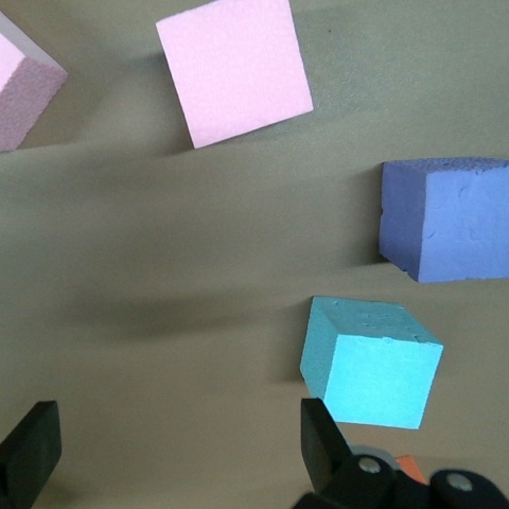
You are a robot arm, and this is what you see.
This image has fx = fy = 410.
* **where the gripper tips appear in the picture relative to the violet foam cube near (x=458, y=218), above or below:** below
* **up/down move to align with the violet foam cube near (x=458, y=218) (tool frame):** 7.3 centimetres up
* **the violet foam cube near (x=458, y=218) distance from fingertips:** 16.7 centimetres
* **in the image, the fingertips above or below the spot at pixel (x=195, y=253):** below
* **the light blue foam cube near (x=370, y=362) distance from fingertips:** 12.6 centimetres
